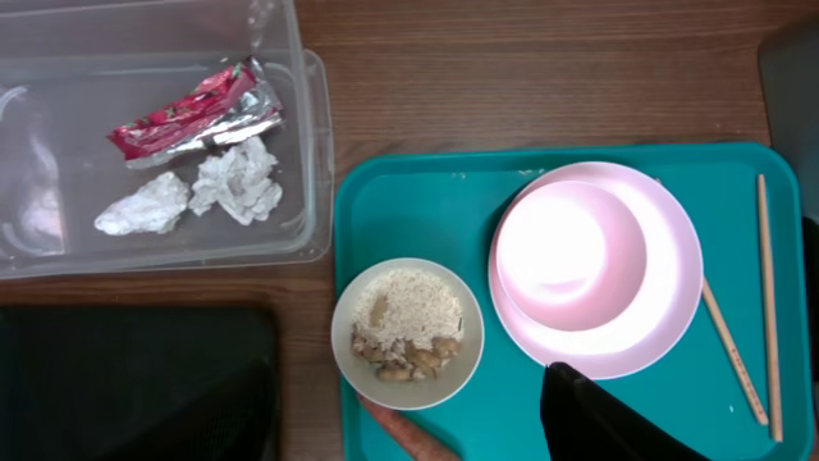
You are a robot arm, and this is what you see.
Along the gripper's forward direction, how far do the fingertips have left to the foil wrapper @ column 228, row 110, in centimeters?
approx. 27.3cm

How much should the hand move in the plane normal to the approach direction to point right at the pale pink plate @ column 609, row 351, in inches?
7.0in to the right, then 7.3in down

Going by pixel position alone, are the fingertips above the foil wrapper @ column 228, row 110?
no

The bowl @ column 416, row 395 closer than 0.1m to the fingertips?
no

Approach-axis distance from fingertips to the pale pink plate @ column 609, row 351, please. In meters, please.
approx. 0.213m

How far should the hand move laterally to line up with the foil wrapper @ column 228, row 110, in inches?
5.8in to the left

